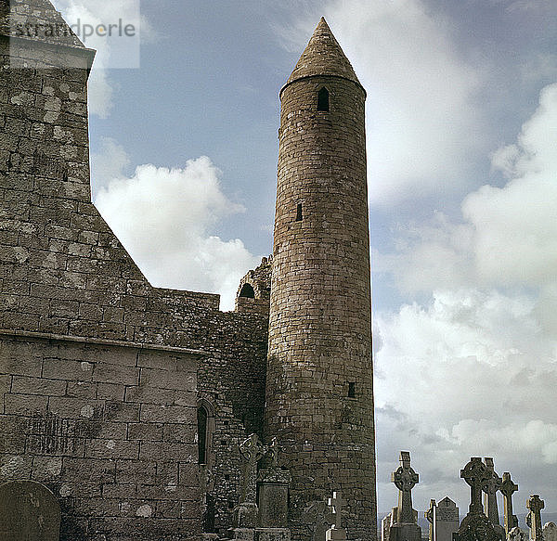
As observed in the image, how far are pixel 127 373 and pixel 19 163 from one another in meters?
2.29

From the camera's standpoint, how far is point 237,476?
19297 mm

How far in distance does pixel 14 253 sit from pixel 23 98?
1.64 metres

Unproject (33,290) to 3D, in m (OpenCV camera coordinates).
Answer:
(-2.23, 0.19, 6.98)

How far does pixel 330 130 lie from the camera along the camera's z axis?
20.3m

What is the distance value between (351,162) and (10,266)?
563 inches

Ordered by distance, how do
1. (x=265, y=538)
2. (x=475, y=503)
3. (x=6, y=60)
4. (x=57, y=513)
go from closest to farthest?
(x=57, y=513)
(x=6, y=60)
(x=265, y=538)
(x=475, y=503)

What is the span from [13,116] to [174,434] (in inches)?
136

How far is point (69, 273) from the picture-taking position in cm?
716

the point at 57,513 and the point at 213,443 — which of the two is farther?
the point at 213,443

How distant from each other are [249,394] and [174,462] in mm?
13479

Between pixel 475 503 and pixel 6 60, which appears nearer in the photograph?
pixel 6 60

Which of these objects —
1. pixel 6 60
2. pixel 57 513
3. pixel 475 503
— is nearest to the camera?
pixel 57 513

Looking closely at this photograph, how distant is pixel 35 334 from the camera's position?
6.75 meters

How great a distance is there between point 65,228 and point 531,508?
1469 cm

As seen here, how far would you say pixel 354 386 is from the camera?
1858 cm

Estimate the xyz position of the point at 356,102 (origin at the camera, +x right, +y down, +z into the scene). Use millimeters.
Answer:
(2171, -4650, 21156)

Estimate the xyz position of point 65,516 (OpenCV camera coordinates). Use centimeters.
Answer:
(-179, 207, 644)

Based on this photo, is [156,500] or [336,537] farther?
[336,537]

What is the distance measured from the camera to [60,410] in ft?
21.9

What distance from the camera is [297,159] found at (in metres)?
20.3

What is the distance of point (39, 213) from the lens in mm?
7246

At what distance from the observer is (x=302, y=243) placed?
1947cm
